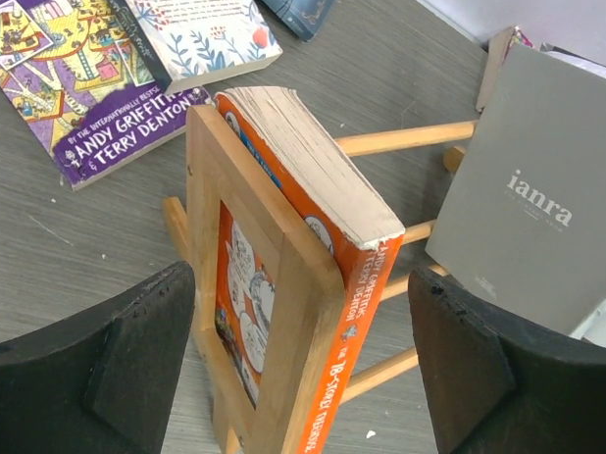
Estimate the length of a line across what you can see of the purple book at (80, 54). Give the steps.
Actual span ≈ 10.1 cm
Opposite edges: (12, 104), (120, 26)
Span in pixels = √((120 − 12)² + (104 − 26)²) = 133 px
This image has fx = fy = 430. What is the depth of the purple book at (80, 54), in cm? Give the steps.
Depth = focal length × actual span ÷ span in pixels = 430 × 10.1 ÷ 133 = 32.7 cm
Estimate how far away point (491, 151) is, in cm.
35.7
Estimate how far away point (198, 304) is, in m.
0.307
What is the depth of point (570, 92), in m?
0.292
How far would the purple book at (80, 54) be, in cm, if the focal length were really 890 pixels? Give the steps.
Depth = focal length × actual span ÷ span in pixels = 890 × 10.1 ÷ 133 = 67.6 cm
